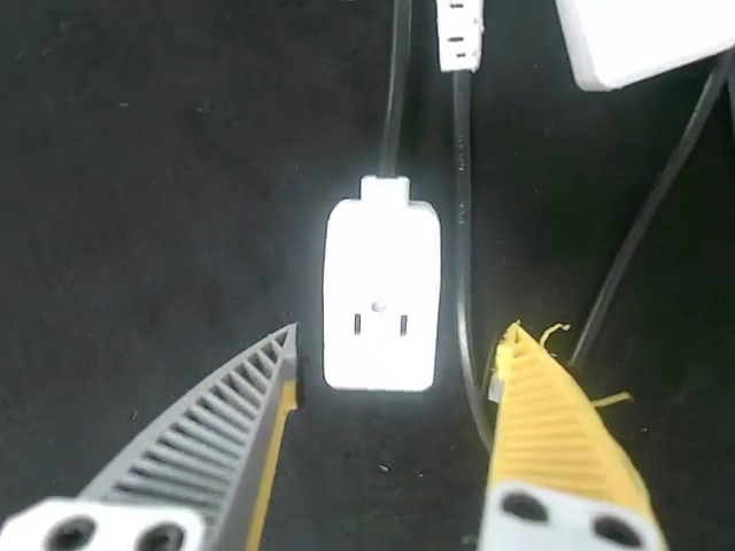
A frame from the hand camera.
> Depth ordering question: point column 547, row 210 in front of point column 161, row 331 relative to the camera?
Yes
> How far off is point column 286, row 498 from whoever took this picture?
Close to 17.5 cm.
> Point column 45, row 519 — depth?
About 6.9 cm from the camera.
> What's the spatial distance between point column 286, row 498 and point column 340, row 507?
I get 1.8 cm.
> How far is point column 465, row 206 from where the picture was taken?
Approximately 13.3 cm.
> So which is further, point column 340, row 507 or point column 705, row 194?
I'd go with point column 340, row 507.
> Please determine how far apart point column 45, row 519 and point column 465, row 206 are.
They're about 10.6 cm apart.
